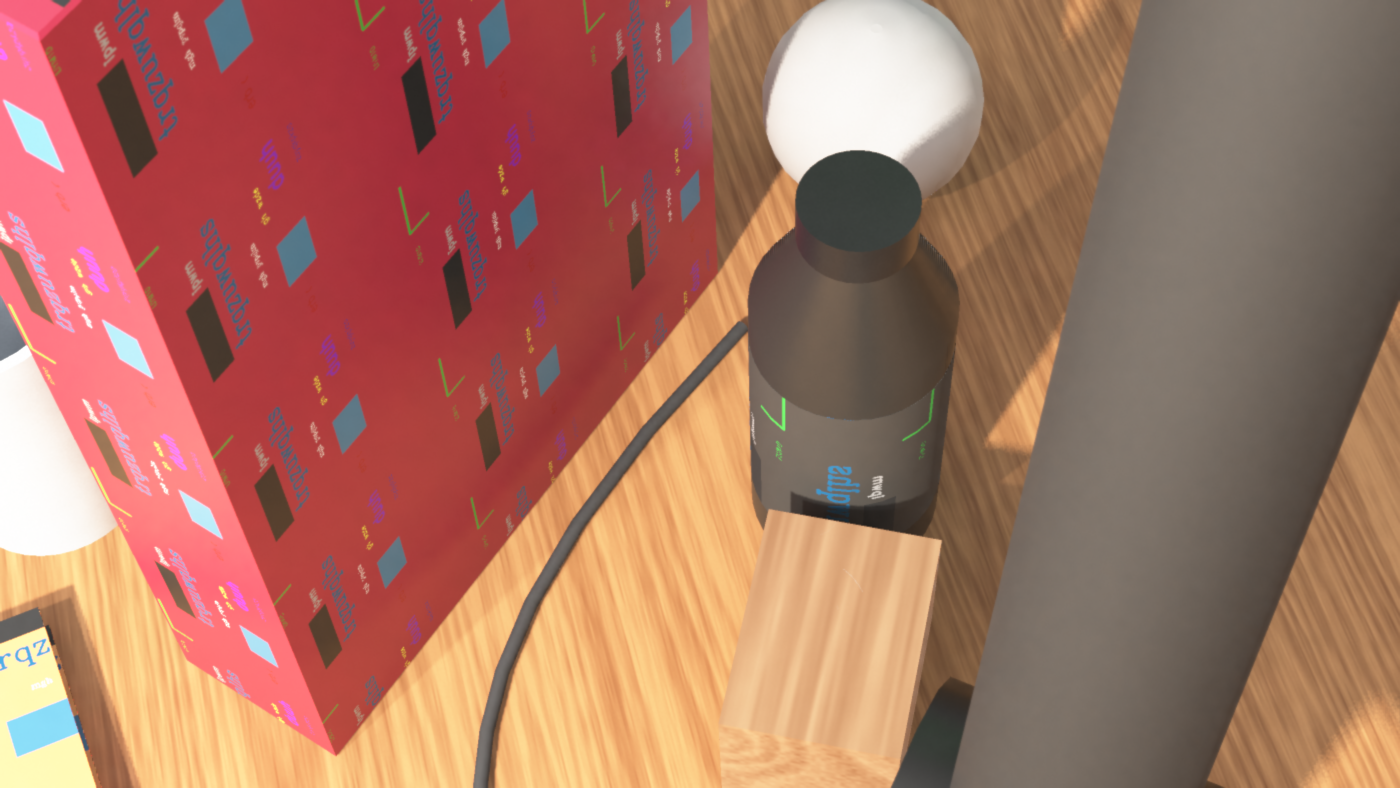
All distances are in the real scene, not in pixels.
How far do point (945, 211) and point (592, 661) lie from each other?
185mm

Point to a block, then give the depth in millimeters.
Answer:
[828, 656], 587 millimeters

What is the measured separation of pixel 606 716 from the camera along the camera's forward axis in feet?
2.07

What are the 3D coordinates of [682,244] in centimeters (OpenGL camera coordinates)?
(-0.5, 4.3, -66.9)

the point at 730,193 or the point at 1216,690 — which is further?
the point at 730,193

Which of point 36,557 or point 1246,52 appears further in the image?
point 36,557

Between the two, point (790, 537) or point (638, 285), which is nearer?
point (790, 537)

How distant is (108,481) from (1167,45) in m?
0.34

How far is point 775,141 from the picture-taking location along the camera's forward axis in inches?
27.17

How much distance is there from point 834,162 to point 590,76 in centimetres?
6.3

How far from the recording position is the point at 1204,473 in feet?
1.08

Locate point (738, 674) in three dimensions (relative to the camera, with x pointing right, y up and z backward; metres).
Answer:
(0.010, -0.071, -0.586)

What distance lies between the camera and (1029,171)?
2.376 ft

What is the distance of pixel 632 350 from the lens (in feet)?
2.21

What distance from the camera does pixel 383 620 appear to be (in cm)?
61.0

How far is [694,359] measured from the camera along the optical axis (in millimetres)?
691

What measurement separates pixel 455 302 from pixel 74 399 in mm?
93

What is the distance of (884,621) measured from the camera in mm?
592
